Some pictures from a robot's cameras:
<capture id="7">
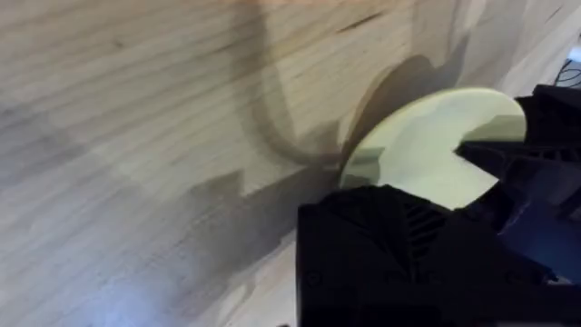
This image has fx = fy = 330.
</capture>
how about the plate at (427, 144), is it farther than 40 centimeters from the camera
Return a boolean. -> False
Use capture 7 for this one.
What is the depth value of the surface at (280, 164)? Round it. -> Relative to the camera, the surface at (280, 164) sits at a depth of 14 centimeters.
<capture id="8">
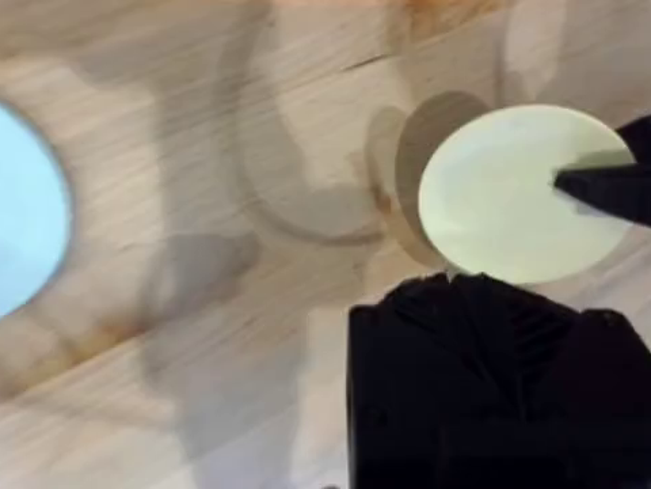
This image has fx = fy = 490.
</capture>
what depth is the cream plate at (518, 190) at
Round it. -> The cream plate at (518, 190) sits 26 centimeters from the camera.
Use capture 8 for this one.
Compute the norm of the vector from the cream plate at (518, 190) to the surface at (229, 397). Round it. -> distance from the cream plate at (518, 190) to the surface at (229, 397) is roughly 21 centimeters
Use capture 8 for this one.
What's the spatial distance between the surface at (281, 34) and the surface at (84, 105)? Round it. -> The direct distance between the surface at (281, 34) and the surface at (84, 105) works out to 10 centimeters.
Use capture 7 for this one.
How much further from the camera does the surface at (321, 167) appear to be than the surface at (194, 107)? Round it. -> Measured from the camera, the surface at (321, 167) sits behind the surface at (194, 107) by 7 centimeters.
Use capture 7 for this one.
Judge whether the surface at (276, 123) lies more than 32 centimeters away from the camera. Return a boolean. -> False
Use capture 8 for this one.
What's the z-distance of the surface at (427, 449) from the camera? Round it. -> The surface at (427, 449) is at a depth of 12 centimeters.
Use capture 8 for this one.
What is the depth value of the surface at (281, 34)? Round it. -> The depth of the surface at (281, 34) is 26 centimeters.
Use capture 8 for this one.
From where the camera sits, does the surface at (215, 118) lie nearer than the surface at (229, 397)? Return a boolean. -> True
